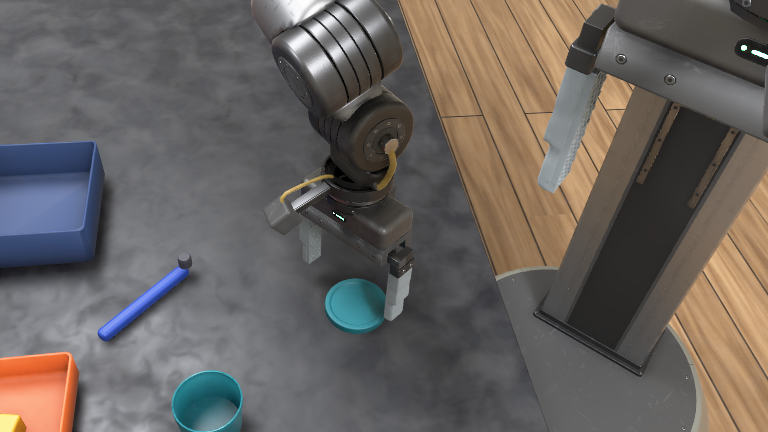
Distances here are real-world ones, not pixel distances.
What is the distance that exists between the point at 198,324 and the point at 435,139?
1.416 ft

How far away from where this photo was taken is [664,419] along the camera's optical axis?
50.64 inches

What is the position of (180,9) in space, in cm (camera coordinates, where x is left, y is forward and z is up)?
(33.9, 118.8, 34.4)

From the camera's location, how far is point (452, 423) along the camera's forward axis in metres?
0.715

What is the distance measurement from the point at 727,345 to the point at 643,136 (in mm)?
914

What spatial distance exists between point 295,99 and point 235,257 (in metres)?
0.310

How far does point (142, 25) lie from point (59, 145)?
357 millimetres

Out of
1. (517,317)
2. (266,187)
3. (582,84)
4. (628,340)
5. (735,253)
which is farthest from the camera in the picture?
(735,253)

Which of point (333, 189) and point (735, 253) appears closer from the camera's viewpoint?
point (333, 189)

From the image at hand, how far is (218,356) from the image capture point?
74.4 centimetres

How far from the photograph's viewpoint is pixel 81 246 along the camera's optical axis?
2.595ft

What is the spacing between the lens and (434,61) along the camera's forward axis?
2.446 m

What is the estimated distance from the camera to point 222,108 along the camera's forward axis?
1021mm

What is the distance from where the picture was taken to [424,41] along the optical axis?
2526 mm

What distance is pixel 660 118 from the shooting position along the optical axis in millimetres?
1023

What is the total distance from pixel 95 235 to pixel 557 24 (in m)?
2.229

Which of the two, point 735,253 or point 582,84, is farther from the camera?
point 735,253

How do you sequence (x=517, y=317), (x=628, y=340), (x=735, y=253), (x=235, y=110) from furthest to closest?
(x=735, y=253) → (x=517, y=317) → (x=628, y=340) → (x=235, y=110)

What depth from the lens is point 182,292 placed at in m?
0.796

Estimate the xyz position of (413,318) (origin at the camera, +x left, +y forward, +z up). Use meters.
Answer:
(-0.033, 0.799, -0.115)

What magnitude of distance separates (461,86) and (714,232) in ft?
4.525

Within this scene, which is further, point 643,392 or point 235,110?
point 643,392

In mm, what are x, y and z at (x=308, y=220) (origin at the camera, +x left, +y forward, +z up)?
(80, 759, -5)
